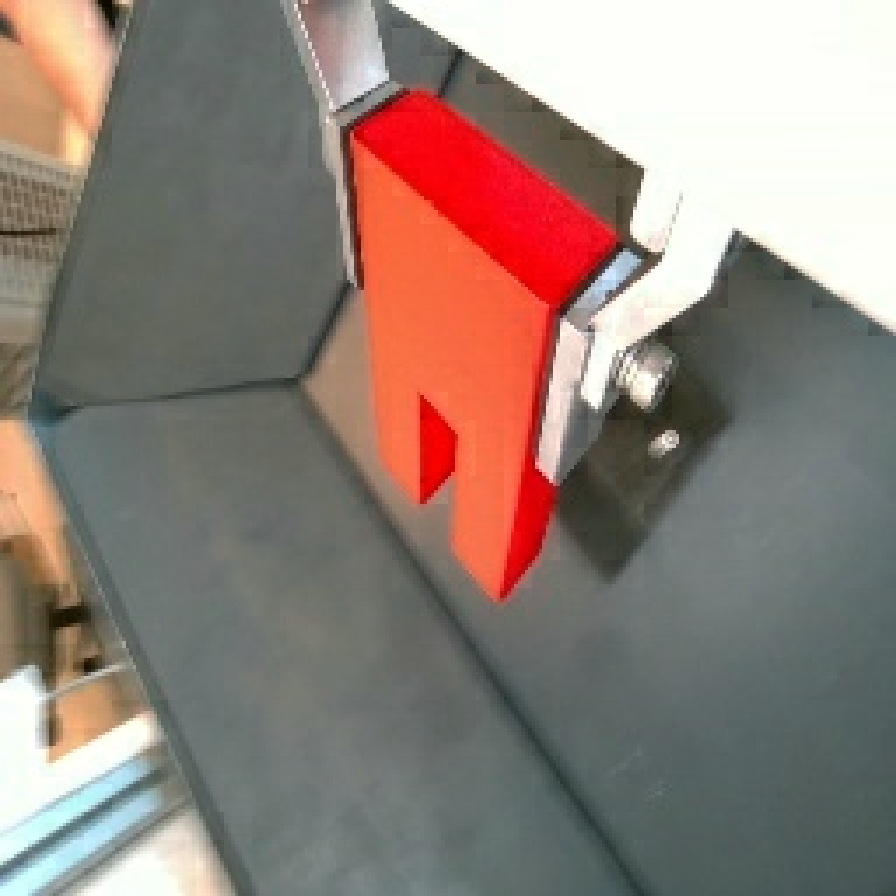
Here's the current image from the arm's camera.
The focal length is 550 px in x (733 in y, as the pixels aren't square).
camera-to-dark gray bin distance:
414 millimetres.
